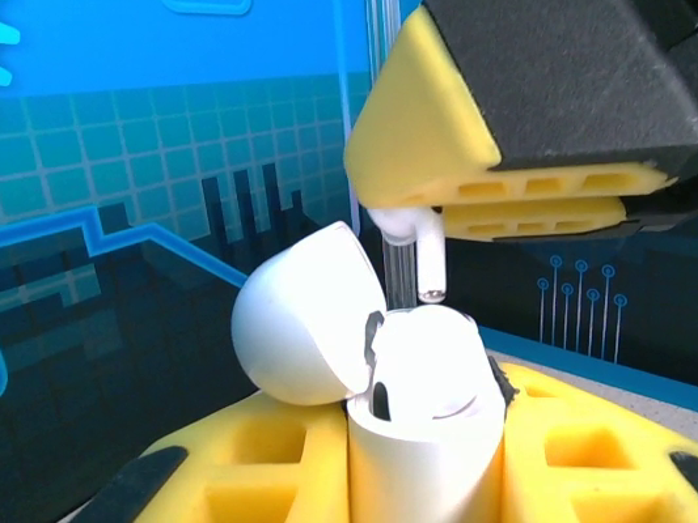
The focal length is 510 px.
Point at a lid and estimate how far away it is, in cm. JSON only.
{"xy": [304, 306], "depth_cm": 5.9}
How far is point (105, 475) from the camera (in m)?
0.531
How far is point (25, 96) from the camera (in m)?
0.440
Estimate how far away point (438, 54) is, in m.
0.090
